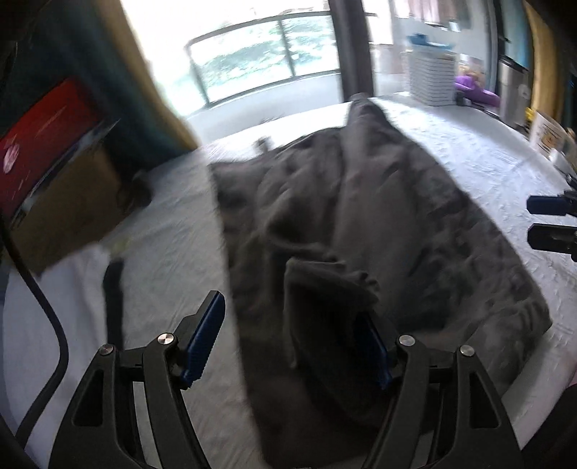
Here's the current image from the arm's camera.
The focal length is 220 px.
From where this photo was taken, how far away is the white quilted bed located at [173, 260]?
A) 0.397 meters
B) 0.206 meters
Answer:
B)
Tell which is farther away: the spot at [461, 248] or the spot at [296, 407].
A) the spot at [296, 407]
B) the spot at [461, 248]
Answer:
B)
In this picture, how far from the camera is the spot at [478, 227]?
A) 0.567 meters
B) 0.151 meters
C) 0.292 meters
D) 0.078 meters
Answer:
B)
